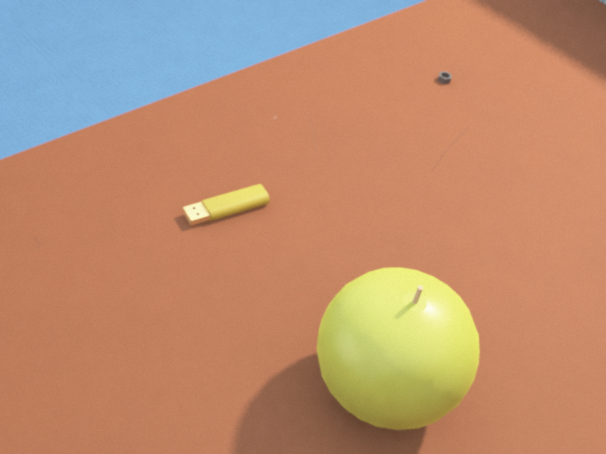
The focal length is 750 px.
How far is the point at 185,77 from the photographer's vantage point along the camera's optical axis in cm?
180.8

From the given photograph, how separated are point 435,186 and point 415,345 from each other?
0.642ft

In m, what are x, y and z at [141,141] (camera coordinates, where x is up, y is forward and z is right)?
(0.056, 0.488, -0.105)

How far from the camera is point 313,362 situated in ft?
1.27

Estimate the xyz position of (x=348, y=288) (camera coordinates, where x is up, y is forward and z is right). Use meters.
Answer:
(-0.029, 0.350, 0.021)

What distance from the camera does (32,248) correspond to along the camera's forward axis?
415 mm

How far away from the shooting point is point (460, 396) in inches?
13.29

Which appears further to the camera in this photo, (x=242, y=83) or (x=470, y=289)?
(x=242, y=83)

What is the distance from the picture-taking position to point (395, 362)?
1.054ft

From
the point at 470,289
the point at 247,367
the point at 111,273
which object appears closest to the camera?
the point at 247,367

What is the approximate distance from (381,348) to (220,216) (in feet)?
0.52

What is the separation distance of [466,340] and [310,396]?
87mm

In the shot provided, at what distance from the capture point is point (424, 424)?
340 mm

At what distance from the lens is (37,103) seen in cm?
166.8

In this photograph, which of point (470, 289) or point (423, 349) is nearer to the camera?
point (423, 349)

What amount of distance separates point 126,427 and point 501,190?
290mm

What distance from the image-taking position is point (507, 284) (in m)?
0.45
